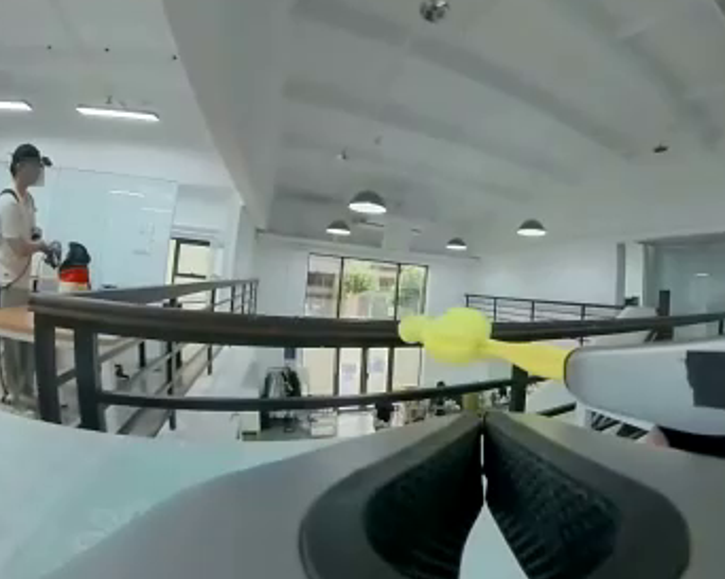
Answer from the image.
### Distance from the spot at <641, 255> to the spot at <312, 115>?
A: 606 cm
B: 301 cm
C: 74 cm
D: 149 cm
A

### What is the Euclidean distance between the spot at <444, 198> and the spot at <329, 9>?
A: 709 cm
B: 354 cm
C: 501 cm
C

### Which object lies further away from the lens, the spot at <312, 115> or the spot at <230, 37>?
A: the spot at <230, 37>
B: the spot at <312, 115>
B

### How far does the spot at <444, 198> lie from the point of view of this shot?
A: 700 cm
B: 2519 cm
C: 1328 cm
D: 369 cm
A

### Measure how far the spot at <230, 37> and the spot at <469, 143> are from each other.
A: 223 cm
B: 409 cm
B

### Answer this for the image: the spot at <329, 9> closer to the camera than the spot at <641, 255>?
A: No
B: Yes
B

